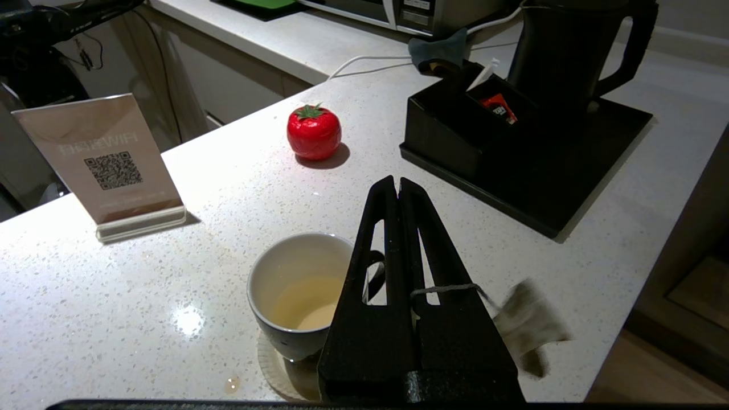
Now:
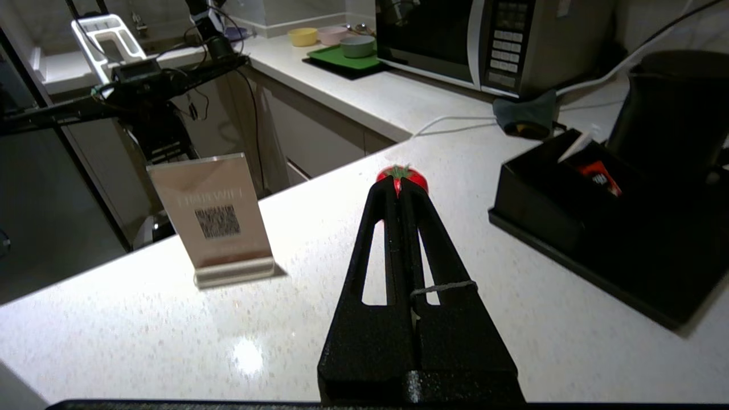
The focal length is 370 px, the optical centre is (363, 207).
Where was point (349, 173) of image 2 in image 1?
[263, 117]
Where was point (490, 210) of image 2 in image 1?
[401, 145]
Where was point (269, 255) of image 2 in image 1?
[179, 204]
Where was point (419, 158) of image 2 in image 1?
[335, 99]
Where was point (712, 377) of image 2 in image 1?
[578, 272]
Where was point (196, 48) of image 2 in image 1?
out of view
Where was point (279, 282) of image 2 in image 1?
[192, 229]
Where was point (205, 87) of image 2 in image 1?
[97, 32]
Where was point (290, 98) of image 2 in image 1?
[200, 43]
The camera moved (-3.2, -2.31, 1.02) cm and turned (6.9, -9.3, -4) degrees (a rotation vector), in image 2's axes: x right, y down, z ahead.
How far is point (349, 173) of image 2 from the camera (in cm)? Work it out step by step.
Match in image 1: (263, 117)
Lens distortion: small
Without the rotation = (263, 117) rotated by (-6.9, 9.3, 4) degrees = (331, 161)
Shift in x = 331 − 349 = -18 px
Pixels from centre = 331 − 363 = -32 px
Depth = (focal length × move right − pixels from centre × move ahead) / shift = (370 × (-3.2) − (-32) × 1.02) / (-18) = (-1184 − (-32.64)) / (-18) = -1151.36 / (-18) = 64.0 cm
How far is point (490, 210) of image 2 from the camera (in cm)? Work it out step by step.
Match in image 1: (401, 145)
Lens distortion: small
Without the rotation = (401, 145) rotated by (-6.9, 9.3, 4) degrees = (465, 194)
Shift in x = 465 − 490 = -25 px
Pixels from centre = 465 − 363 = 102 px
Depth = (focal length × move right − pixels from centre × move ahead) / shift = (370 × (-3.2) − 102 × 1.02) / (-25) = (-1184 − 104.04) / (-25) = -1288.04 / (-25) = 51.5 cm
